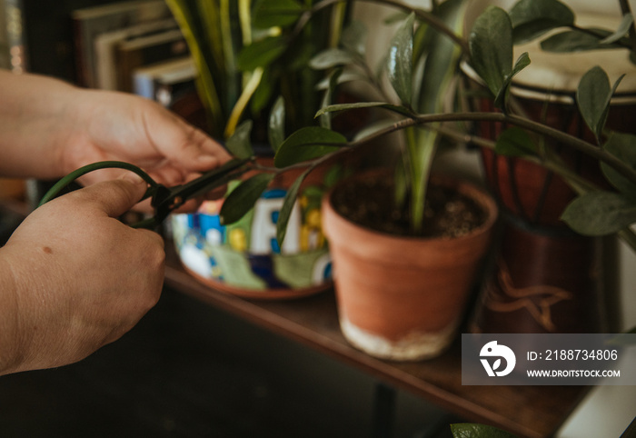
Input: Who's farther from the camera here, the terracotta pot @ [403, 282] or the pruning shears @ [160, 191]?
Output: terracotta pot
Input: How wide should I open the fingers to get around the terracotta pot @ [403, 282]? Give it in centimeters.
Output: 16.9
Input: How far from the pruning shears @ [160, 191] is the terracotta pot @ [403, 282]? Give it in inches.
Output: 11.4
